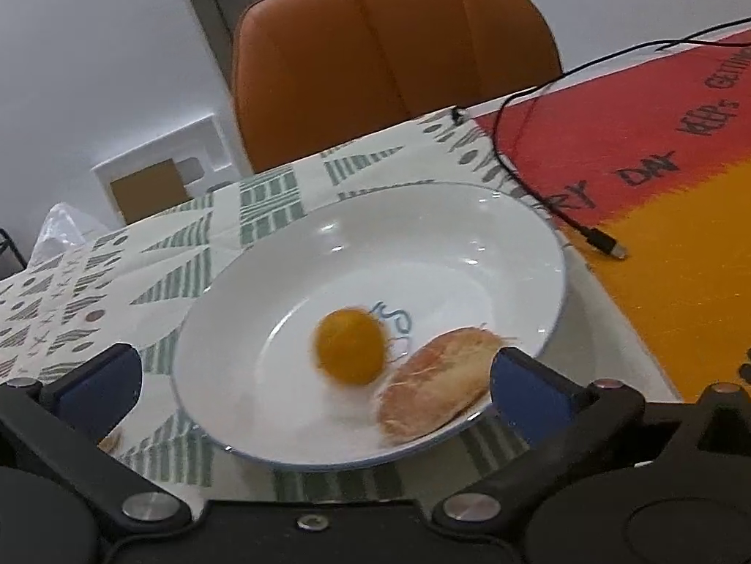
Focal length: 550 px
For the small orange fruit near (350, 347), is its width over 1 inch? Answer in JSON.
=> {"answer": true}
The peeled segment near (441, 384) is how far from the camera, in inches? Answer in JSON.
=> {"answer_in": 8.4}
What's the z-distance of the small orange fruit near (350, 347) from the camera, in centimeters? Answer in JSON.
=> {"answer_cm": 24.8}
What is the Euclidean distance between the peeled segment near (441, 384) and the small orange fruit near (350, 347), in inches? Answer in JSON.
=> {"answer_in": 1.9}
